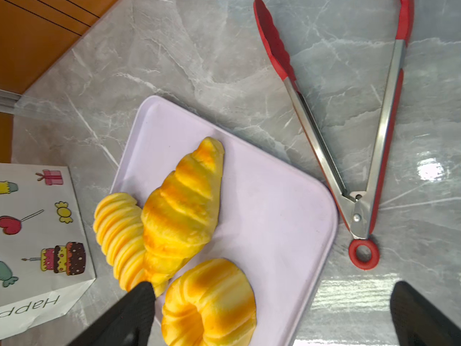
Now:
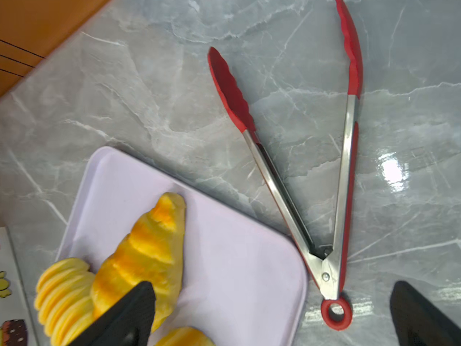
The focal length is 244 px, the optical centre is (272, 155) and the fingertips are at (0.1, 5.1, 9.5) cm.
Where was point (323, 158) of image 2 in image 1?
[363, 108]
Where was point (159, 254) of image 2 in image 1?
[200, 189]
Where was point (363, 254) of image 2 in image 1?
[395, 202]
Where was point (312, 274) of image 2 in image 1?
[343, 217]
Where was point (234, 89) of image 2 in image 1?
[276, 40]
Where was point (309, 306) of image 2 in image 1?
[336, 247]
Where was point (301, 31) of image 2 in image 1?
out of view
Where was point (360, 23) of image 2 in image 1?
out of view
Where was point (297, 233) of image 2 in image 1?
[332, 178]
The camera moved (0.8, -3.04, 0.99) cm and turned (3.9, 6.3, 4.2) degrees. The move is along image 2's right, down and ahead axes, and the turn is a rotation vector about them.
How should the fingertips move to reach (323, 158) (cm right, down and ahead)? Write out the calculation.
Match in image 1: (363, 108)
Lens distortion: small, but non-square pixels can throw off triangulation
Depth by eye ≈ 21.1 cm
Right of the camera = (x - centre x) × depth / focal length = (323 - 272) × 21.1 / 244 = 4.4 cm
Down from the camera = (y - centre y) × depth / focal length = (158 - 155) × 21.1 / 244 = 0.3 cm
Offset = (right, down, depth) - fingertips = (4.4, 0.3, 21.1) - (0.1, 5.1, 9.5) = (4.3, -4.8, 11.6) cm
Between the fingers? no
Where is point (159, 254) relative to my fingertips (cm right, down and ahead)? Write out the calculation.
Match in image 1: (200, 189)
Lens distortion: small, but non-square pixels can throw off triangulation
Depth by eye ≈ 22.2 cm
Right of the camera ≈ -10.3 cm
Down from the camera ≈ 8.4 cm
Offset = (right, down, depth) - fingertips = (-10.3, 8.4, 22.2) - (0.1, 5.1, 9.5) = (-10.4, 3.3, 12.7) cm
Between the fingers? no
